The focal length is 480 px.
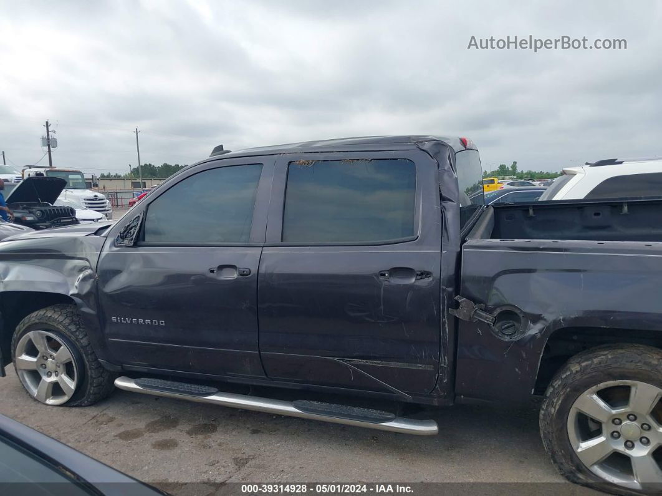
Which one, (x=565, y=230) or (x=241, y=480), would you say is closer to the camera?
(x=241, y=480)

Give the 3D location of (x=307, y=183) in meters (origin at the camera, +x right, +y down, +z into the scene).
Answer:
(-0.15, -0.41, 3.05)

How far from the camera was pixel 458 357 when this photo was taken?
105 inches

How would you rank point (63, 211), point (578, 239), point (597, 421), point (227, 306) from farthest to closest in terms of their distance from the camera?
point (63, 211) > point (578, 239) > point (227, 306) > point (597, 421)

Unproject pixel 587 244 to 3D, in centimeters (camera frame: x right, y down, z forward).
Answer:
(131, -2, 245)

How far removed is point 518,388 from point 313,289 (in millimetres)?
1255

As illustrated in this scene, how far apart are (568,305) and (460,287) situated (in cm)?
53

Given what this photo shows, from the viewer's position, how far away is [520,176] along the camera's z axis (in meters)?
65.6

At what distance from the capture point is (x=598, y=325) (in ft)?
7.82

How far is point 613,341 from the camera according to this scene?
102 inches

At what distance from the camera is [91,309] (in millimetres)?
3434

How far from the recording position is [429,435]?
8.94 feet

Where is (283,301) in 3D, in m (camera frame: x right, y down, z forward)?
(-0.28, 0.32, 2.90)

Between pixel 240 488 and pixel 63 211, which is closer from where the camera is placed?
pixel 240 488

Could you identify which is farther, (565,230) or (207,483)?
(565,230)

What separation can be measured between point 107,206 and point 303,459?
1811 cm

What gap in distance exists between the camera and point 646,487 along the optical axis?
2404 mm

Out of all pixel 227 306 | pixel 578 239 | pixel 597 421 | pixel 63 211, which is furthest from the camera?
pixel 63 211

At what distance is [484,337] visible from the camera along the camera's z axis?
8.48ft

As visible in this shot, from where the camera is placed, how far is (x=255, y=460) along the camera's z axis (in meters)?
2.95

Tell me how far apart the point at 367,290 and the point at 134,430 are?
202cm

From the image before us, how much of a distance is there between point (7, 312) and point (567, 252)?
410 centimetres

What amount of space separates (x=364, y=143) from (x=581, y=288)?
1.48 meters
